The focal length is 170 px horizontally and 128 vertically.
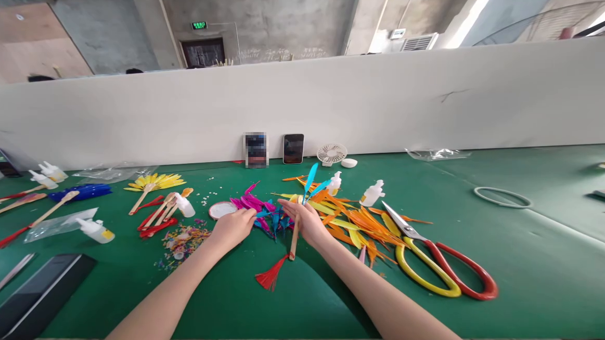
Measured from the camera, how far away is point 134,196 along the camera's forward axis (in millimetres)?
401

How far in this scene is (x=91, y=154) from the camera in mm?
486

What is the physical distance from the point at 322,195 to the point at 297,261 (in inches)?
8.97

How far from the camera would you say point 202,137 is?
58.6cm

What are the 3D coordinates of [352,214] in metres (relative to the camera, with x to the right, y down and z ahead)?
(0.109, 0.138, 0.442)

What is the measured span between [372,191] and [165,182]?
62.0cm

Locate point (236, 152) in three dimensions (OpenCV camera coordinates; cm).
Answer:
(-26.0, -9.8, 64.7)

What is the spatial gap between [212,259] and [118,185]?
556mm

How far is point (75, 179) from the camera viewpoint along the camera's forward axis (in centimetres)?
42.5

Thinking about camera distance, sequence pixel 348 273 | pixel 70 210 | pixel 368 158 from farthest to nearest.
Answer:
1. pixel 368 158
2. pixel 70 210
3. pixel 348 273

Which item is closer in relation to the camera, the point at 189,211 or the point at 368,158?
the point at 189,211

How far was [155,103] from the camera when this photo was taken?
507 millimetres

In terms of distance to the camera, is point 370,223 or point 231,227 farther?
point 370,223

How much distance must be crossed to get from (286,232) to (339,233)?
0.110 meters

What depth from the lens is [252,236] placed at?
0.343m

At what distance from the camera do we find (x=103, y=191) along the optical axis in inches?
15.48

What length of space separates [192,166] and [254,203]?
1.291 feet

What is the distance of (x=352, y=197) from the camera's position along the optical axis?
1.709 ft

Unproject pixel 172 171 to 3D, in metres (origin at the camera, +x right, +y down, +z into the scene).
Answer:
(-0.507, 0.003, 0.553)

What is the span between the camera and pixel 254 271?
278mm

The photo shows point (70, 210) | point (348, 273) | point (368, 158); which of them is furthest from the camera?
point (368, 158)

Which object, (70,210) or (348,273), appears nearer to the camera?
(348,273)

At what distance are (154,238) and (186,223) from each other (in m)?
0.077
